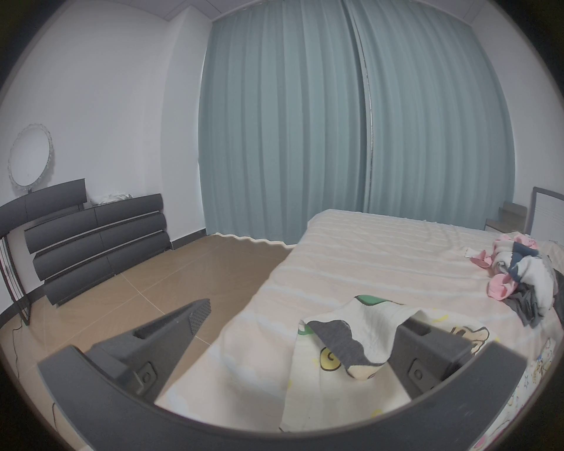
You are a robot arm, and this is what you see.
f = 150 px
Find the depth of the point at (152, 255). ~110.6 centimetres
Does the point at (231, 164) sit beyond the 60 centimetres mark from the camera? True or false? True
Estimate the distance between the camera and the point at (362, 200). ~106.0 centimetres
